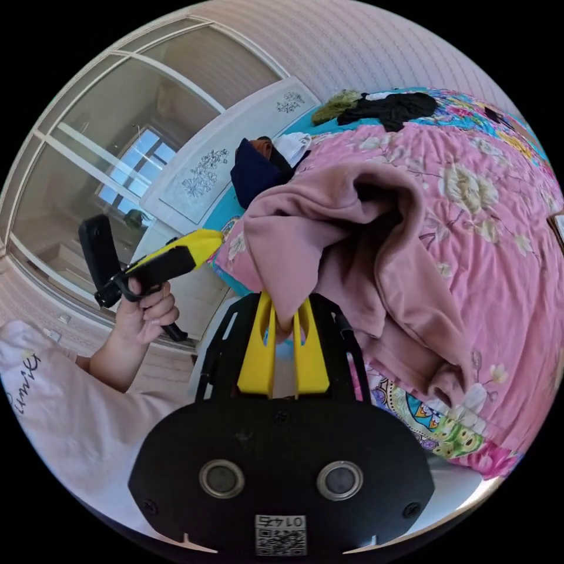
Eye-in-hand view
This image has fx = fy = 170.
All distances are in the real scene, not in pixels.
the spot at x=229, y=221 ↔ the spot at x=198, y=180 distance:
501 mm
which nearer the spot at x=198, y=180 vs the spot at x=376, y=375:
the spot at x=376, y=375
camera range to the spot at x=318, y=377:
62 mm
less depth (the spot at x=304, y=371 vs the spot at x=227, y=274):
the spot at x=304, y=371
range to the spot at x=229, y=221:
816 mm
